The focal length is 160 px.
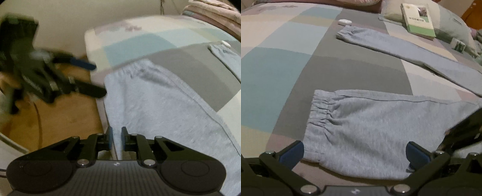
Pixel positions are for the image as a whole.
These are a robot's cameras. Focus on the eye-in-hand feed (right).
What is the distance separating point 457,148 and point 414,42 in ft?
1.906

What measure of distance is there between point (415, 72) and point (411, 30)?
1.496ft

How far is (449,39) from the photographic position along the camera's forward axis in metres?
0.839

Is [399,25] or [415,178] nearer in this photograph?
[415,178]

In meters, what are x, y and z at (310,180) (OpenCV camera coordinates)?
(-0.060, 0.096, 0.160)

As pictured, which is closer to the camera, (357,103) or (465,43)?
(357,103)

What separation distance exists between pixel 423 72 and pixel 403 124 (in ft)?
0.769

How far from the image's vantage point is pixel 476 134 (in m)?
0.147

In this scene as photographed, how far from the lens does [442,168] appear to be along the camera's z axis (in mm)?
72

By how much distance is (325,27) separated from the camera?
52.7cm

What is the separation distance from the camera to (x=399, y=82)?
0.351 m

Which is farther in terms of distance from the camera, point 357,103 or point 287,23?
point 287,23

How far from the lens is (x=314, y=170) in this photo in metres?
0.171

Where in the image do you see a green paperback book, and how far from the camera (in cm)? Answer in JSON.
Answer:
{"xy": [418, 19], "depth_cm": 78.1}

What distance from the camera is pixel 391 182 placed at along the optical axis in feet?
0.589

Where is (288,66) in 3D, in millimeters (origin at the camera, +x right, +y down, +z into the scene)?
(-155, -69, 308)

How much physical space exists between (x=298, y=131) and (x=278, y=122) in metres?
0.036

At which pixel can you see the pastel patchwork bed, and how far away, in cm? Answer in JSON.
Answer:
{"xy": [257, 68], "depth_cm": 28.4}

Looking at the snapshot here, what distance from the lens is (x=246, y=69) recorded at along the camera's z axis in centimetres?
27.4
